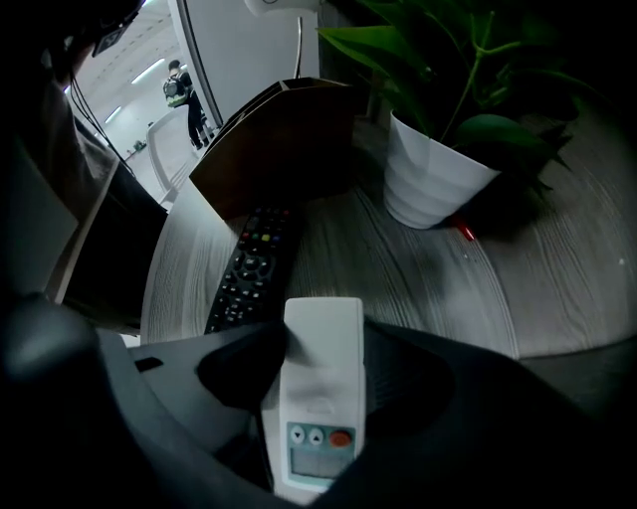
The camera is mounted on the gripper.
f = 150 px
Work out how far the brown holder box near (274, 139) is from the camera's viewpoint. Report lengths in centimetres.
From the lens, the brown holder box near (274, 139) is about 10.2cm away.
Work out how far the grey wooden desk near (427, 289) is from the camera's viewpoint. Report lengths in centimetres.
From the lens, the grey wooden desk near (427, 289) is about 11.2cm away.
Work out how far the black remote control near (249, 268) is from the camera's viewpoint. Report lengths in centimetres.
From the lens, the black remote control near (249, 268) is about 10.7cm away.
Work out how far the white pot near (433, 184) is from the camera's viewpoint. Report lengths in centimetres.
From the lens, the white pot near (433, 184) is about 8.7cm away.
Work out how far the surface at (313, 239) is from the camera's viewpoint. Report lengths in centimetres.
From the lens, the surface at (313, 239) is about 14.4cm away.
